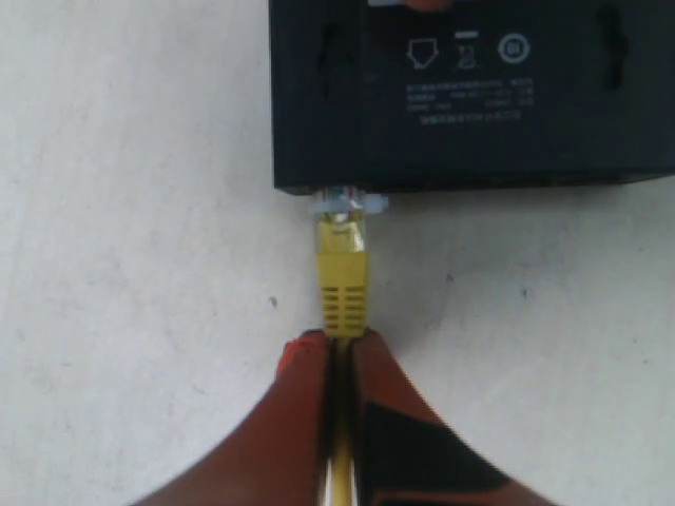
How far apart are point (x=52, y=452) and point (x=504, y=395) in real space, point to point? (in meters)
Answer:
Approximately 0.120 m.
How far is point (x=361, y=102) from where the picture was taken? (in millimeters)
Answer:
Approximately 100 mm.
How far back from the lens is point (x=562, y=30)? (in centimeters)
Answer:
Approximately 10.2 cm.
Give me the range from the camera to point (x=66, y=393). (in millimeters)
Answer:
Approximately 141 mm.
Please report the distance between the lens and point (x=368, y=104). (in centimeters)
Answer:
Approximately 10.0 cm.
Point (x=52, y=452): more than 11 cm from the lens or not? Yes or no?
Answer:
Yes.
